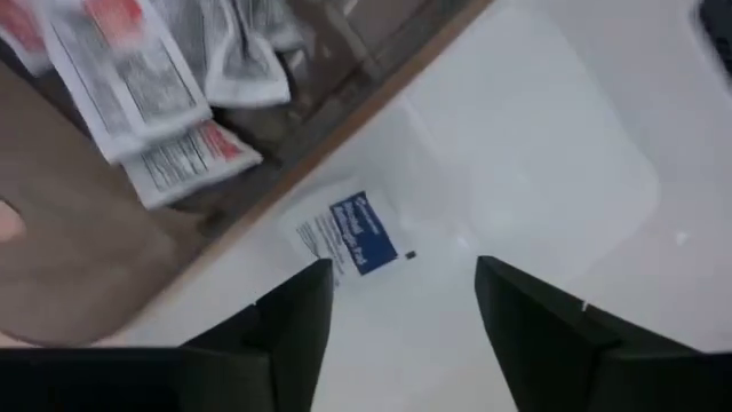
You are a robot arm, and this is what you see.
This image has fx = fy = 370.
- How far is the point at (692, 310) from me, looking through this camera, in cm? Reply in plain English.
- From the lens, the point at (692, 310) is about 18.4 centimetres away.
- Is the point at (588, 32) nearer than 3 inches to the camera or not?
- no
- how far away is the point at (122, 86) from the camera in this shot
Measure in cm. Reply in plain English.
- The point at (122, 86) has a depth from the camera of 13.8 centimetres.
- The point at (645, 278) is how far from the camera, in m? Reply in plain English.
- The camera is separated from the point at (645, 278) by 0.179 metres.
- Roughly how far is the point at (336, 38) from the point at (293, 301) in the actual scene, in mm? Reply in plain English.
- The real-world distance between the point at (336, 38) and the point at (293, 301) is approximately 113 millimetres.
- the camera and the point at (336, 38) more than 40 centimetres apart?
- no
